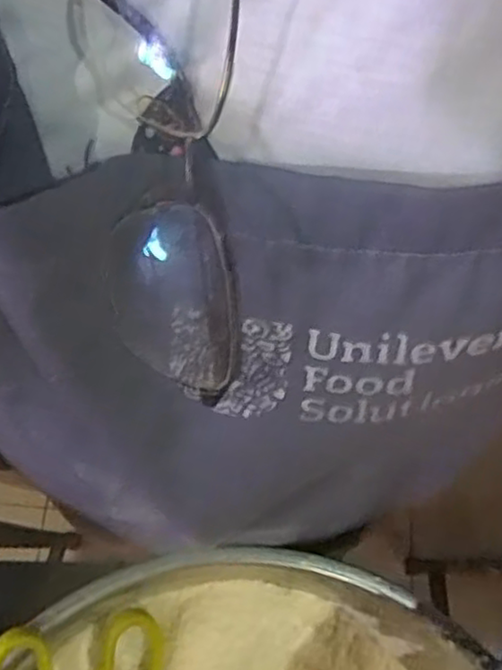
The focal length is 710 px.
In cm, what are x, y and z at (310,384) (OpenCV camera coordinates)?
(1.7, 1.4, 20.5)

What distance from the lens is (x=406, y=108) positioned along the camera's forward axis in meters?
0.157

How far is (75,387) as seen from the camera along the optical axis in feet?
0.664

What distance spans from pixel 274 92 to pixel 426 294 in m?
0.065

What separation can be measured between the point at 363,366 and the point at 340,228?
4.1 cm

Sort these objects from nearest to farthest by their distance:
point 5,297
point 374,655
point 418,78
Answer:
point 418,78, point 5,297, point 374,655

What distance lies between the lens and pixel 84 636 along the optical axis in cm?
35.0

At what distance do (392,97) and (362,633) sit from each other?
0.307m

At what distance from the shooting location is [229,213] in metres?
0.184

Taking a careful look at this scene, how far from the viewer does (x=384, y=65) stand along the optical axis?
152 millimetres

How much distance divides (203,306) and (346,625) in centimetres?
24.4

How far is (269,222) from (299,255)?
0.039ft

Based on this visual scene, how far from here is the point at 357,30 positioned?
6.02 inches

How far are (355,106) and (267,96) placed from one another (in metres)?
0.021

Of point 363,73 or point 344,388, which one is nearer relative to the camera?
point 363,73

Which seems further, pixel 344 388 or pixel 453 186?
pixel 344 388

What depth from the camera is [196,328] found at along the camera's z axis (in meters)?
0.205

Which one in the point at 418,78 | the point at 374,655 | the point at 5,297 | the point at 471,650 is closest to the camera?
the point at 418,78

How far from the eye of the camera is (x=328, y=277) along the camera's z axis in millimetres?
189

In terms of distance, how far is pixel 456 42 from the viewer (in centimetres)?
14.8

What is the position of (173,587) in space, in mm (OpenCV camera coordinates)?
(-39, 126, 364)

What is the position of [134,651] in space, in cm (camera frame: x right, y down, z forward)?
(-5.8, 15.7, 36.1)

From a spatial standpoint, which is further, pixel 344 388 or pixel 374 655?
pixel 374 655
